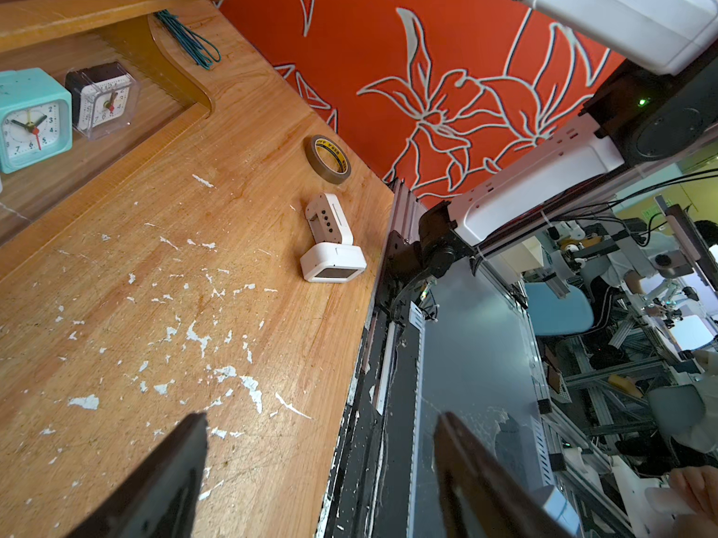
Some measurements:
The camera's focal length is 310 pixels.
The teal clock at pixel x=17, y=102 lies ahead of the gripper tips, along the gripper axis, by 18.5 cm.
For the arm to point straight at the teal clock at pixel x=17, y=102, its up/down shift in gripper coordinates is 7.4 cm up.
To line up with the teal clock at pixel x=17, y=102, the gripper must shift left.
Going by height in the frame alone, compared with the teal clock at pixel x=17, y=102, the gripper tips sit lower.
